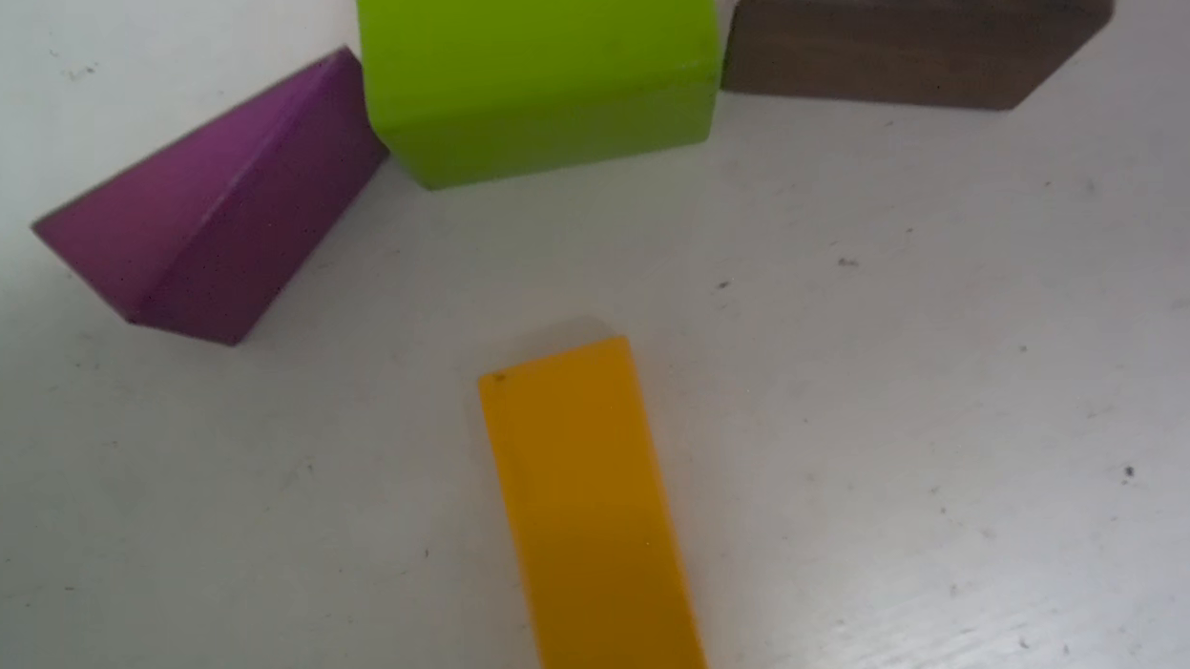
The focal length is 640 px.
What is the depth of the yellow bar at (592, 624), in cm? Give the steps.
Real size: about 2.9 cm
Edges: (534, 639), (691, 601)
Size in the image = sqrt((691 - 534)^2 + (639 - 601)^2) = 162 px
Distance from the camera = focal length * real size / size in the image = 640 * 2.9 / 162 = 11.5 cm
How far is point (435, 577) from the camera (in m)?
0.132
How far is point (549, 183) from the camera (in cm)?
13.5
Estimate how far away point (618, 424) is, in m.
0.117
